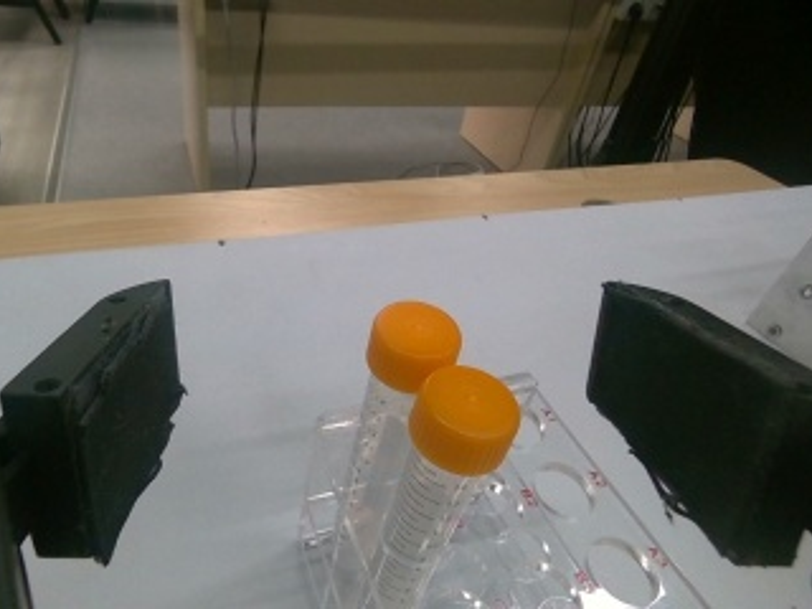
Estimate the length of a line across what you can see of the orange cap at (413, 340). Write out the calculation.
Actual span ≈ 2.3 cm
Endpoints: (377, 377), (443, 311)
Span in pixels = √((443 - 377)² + (377 - 311)²) = 93 px
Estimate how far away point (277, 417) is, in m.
0.253
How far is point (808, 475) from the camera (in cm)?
6.9
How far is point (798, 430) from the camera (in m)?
0.067
